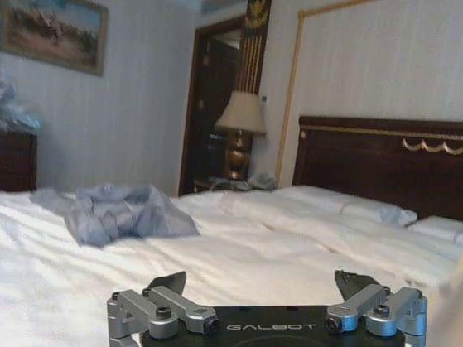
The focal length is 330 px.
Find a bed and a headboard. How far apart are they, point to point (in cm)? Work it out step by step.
Bed: at (227, 240), depth ~ 109.8 cm
Headboard: at (400, 158), depth ~ 197.6 cm
Offset across the image ~ 108.4 cm
Depth offset = 197.6 - 109.8 = 87.8 cm
Distance = sqrt(offset across the image**2 + depth offset**2) = sqrt(108.4**2 + 87.8**2) = 139.5 cm
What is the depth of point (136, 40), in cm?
328.4
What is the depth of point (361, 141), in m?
2.156
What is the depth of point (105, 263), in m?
0.752
